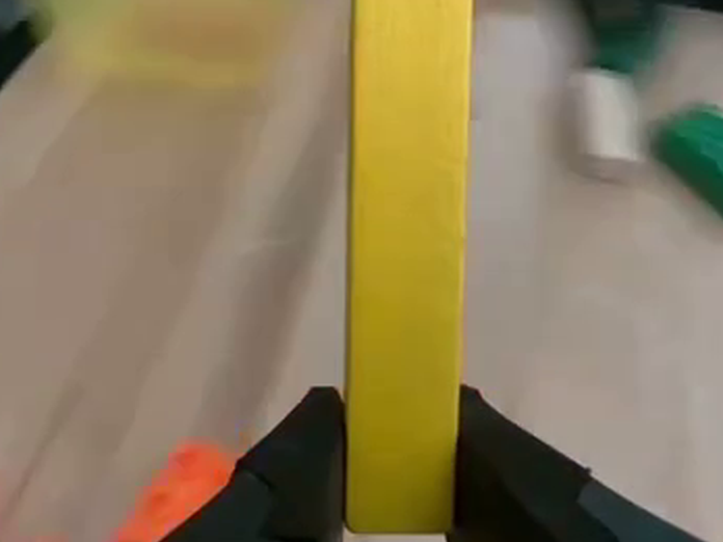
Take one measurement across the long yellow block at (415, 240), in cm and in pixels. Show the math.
Real size: about 1.5 cm
Edges: (347, 239), (463, 242)
Size in pixels = sqrt((463 - 347)^2 + (242 - 239)^2) = 116 px
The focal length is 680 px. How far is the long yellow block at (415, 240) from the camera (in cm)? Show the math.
Depth = focal length * real size / size in pixels = 680 * 1.5 / 116 = 8.8 cm
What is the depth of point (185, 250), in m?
0.29
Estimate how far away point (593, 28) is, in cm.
38.3
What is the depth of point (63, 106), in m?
0.34
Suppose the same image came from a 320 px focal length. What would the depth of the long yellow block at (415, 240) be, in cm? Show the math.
Depth = focal length * real size / size in pixels = 320 * 1.5 / 116 = 4.1 cm
